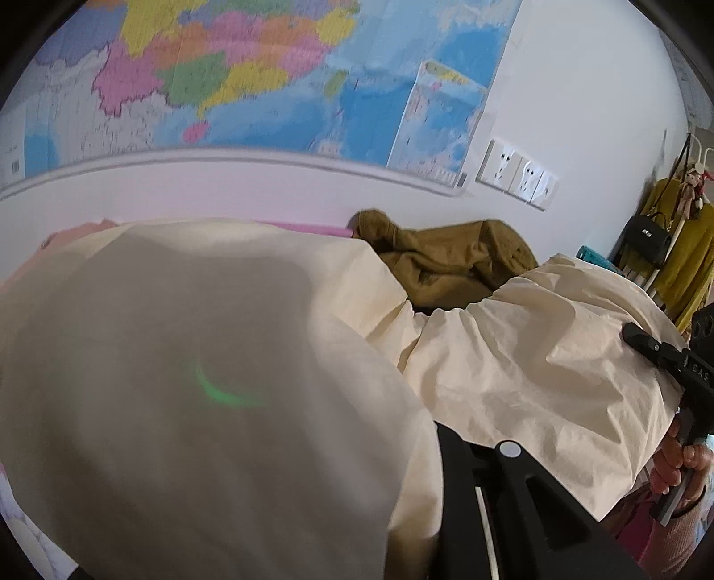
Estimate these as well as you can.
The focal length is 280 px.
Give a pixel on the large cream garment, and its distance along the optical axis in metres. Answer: column 512, row 370, 0.155 meters
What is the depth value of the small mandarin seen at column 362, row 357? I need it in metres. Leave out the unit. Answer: can't see any small mandarin
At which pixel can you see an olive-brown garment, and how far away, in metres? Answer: column 451, row 263, 0.380 meters
